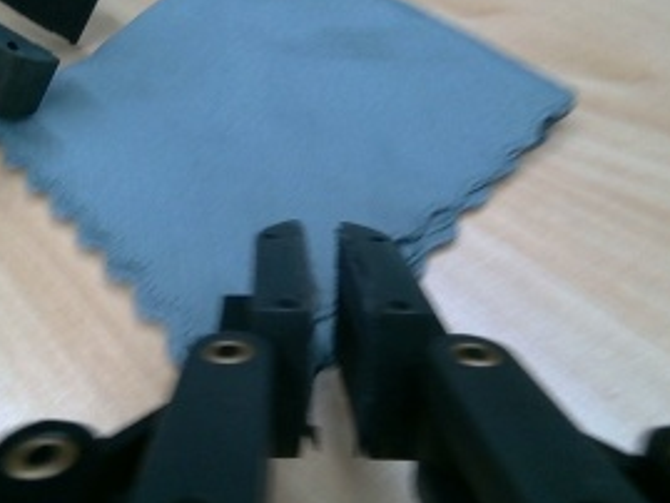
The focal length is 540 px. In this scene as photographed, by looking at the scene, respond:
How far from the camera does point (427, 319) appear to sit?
74 millimetres

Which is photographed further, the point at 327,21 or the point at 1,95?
the point at 327,21

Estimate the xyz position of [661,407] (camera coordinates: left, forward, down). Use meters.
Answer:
(-0.064, 0.114, 0.031)

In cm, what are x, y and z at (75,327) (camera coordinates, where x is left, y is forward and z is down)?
(6.0, 12.0, 1.8)

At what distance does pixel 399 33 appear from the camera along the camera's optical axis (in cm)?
17.8

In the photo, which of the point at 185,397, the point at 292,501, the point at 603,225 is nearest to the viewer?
the point at 185,397

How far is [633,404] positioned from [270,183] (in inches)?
3.67

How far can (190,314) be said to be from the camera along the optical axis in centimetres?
11.2

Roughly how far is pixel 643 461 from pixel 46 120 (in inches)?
6.55

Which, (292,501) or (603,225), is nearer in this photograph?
(292,501)

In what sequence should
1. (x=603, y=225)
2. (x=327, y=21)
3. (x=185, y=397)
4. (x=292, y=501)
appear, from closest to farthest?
1. (x=185, y=397)
2. (x=292, y=501)
3. (x=603, y=225)
4. (x=327, y=21)

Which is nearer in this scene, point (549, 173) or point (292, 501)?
point (292, 501)

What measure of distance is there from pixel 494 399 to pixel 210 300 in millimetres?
66

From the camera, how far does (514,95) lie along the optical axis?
6.41 inches

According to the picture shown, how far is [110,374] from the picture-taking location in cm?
11.4

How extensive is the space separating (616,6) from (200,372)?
194 mm

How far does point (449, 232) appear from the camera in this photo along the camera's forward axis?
13.7 centimetres

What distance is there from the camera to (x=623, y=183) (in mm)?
147

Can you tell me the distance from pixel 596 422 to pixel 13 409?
12.0cm

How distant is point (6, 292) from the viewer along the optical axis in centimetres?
12.5

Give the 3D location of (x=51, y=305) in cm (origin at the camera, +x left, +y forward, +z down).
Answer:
(6.8, 12.4, 1.3)

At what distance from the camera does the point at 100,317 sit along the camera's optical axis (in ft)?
0.400
